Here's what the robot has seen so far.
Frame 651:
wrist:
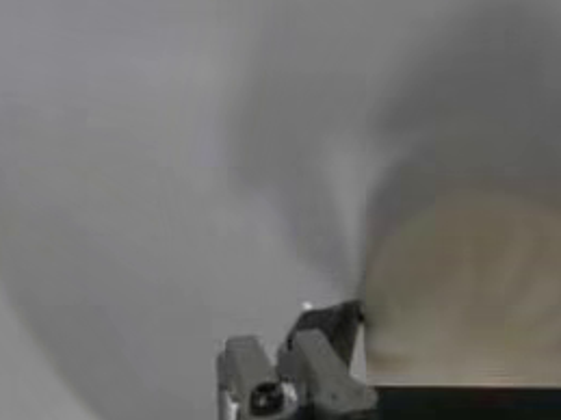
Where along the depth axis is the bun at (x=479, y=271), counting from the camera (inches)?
The camera is 8.9 inches from the bun at (x=479, y=271).
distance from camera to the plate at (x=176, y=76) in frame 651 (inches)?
Close to 9.6 inches.
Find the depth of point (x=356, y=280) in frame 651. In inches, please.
The depth is 9.6 inches.
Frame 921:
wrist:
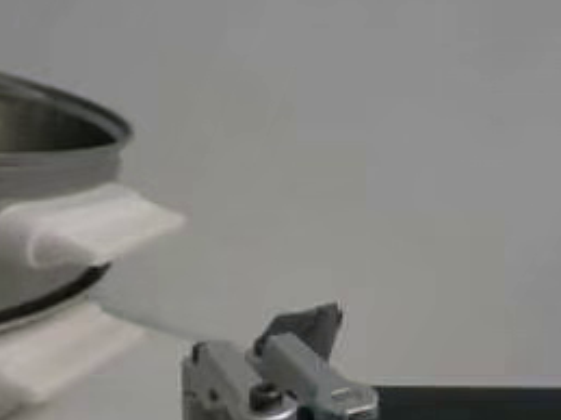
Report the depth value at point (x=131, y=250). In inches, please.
It's roughly 13.1 inches from the lens.
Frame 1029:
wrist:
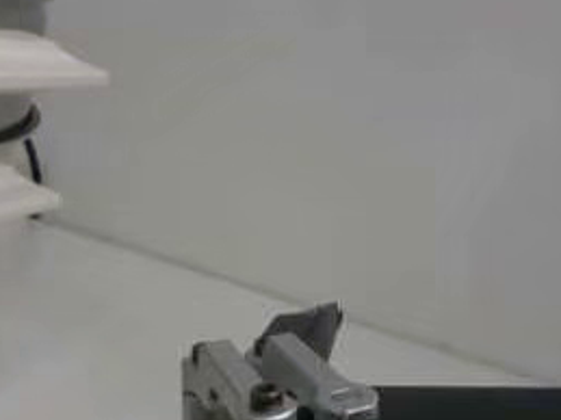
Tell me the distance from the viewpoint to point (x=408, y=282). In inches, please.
23.3 inches or so.
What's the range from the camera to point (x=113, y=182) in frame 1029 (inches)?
Approximately 26.5 inches.
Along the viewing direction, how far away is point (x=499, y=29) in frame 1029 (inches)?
About 20.7 inches from the camera.
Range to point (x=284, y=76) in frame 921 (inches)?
I'd estimate 25.2 inches.
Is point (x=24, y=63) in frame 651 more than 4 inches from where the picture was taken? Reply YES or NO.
YES.
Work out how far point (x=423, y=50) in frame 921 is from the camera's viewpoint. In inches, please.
About 23.2 inches from the camera.
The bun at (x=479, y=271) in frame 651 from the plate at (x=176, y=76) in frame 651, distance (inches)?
Roughly 4.6 inches in a straight line.
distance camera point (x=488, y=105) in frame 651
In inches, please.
Point (x=488, y=105) in frame 651 sits about 8.9 inches away.
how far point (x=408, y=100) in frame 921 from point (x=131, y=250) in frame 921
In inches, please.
Approximately 13.3 inches.
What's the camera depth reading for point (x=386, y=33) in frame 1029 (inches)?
22.3 inches, roughly.
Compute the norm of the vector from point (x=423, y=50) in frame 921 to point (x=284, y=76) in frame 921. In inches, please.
About 5.0 inches, straight-line.
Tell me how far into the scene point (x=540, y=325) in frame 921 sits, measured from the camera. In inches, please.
About 22.9 inches.
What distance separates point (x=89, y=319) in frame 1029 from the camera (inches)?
Maybe 21.3 inches.
